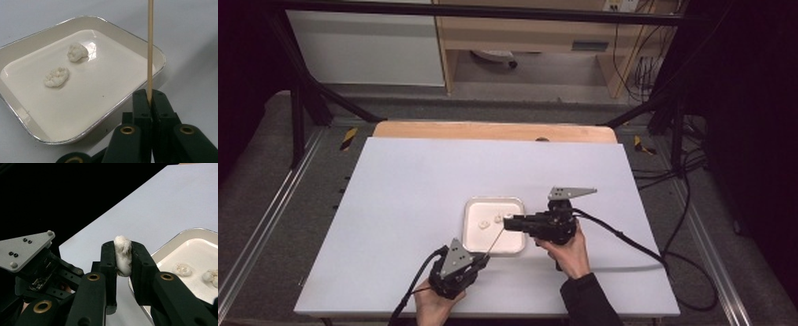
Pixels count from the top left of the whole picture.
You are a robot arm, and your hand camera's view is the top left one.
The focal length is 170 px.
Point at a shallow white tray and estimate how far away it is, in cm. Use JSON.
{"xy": [81, 101], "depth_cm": 16.2}
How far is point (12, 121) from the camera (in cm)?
15.0
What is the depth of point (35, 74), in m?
0.184
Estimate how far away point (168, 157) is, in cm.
7.5
